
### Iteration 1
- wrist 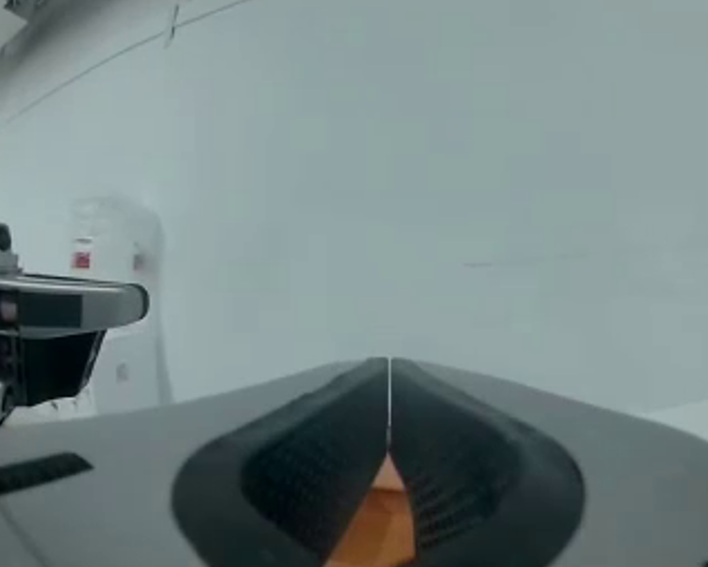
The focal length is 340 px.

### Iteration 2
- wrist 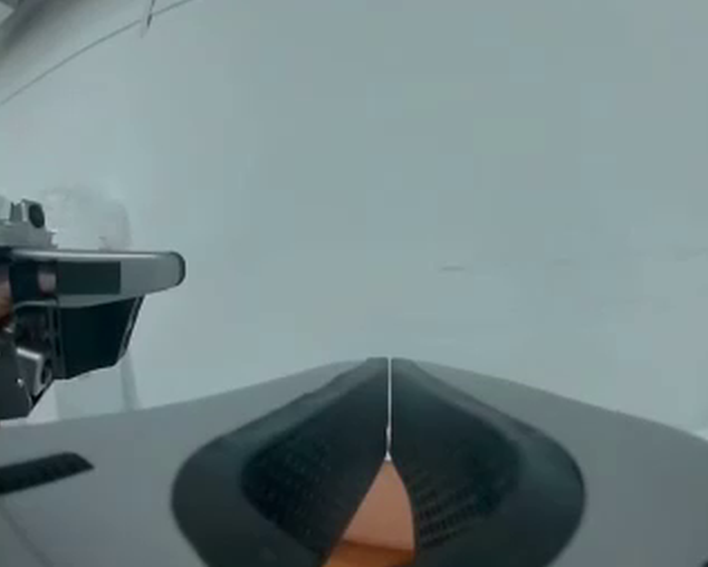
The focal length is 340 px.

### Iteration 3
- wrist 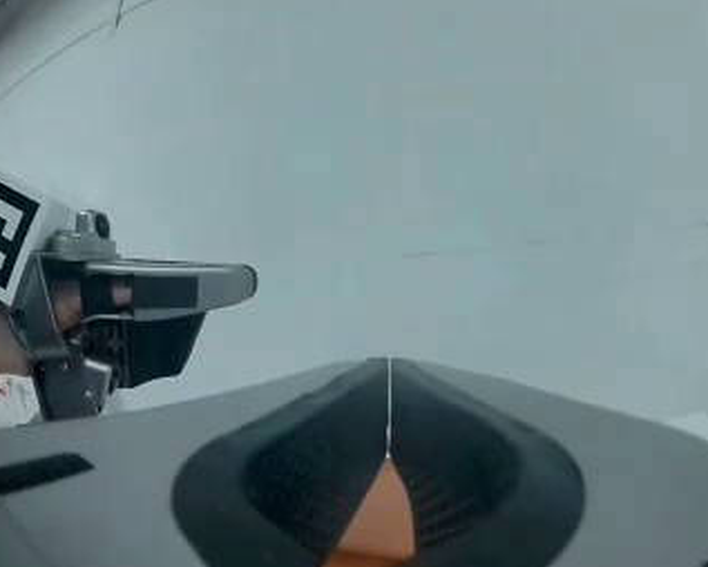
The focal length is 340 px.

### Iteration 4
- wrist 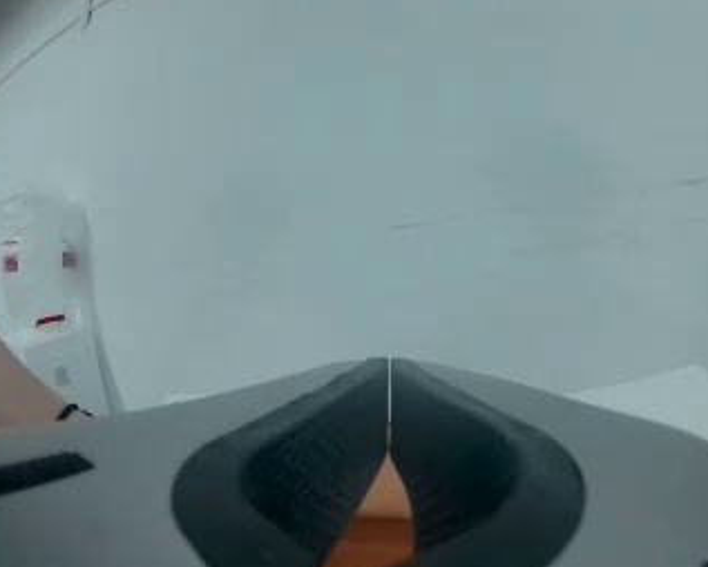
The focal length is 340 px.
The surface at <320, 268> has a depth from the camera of 84.4 cm.
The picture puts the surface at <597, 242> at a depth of 65.0 cm.
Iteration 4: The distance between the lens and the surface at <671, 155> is 55.3 cm.
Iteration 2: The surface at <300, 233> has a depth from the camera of 91.3 cm.
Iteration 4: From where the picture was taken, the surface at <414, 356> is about 81.5 cm away.
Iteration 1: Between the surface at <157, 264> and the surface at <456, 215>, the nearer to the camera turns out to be the surface at <456, 215>.
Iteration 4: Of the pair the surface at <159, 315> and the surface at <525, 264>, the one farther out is the surface at <159, 315>.
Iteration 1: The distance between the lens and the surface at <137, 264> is 119.8 cm.
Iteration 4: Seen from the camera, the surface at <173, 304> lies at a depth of 100.6 cm.
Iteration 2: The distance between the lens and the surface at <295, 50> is 87.7 cm.
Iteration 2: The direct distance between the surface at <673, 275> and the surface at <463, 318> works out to 53.2 cm.
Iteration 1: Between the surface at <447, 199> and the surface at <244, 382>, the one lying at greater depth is the surface at <244, 382>.
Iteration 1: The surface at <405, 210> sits 89.9 cm from the camera.
